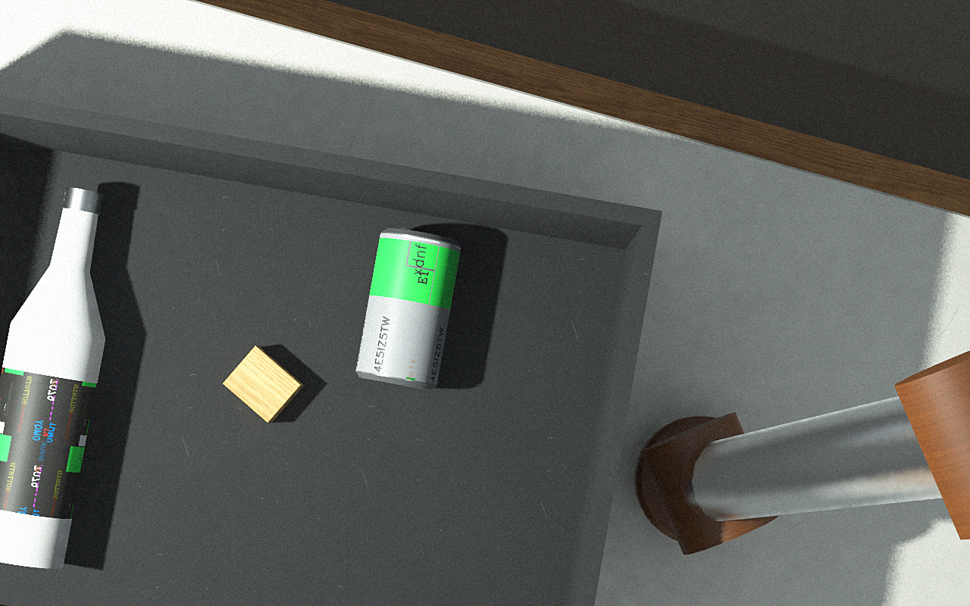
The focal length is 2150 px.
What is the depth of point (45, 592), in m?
1.758
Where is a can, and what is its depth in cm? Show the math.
Pixel: (408, 308)
Edge pixels: (395, 383), (422, 232)
Apparent size = sqrt((422 - 395)^2 + (383 - 232)^2) = 153 px
True size: about 12.1 cm
Depth = focal length * true size / apparent size = 2150 * 12.1 / 153 = 170.0 cm
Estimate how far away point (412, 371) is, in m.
1.702
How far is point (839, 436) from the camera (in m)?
1.272
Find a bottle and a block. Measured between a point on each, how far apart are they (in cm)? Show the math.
Bottle: pixel (50, 394), depth: about 169.3 cm
Block: pixel (263, 384), depth: about 173.9 cm
Offset across the image: about 16.3 cm
Depth offset = 173.9 - 169.3 = 4.6 cm
Straight-line distance = sqrt(offset across the image^2 + depth offset^2) = sqrt(16.3^2 + 4.6^2) = 16.9 cm
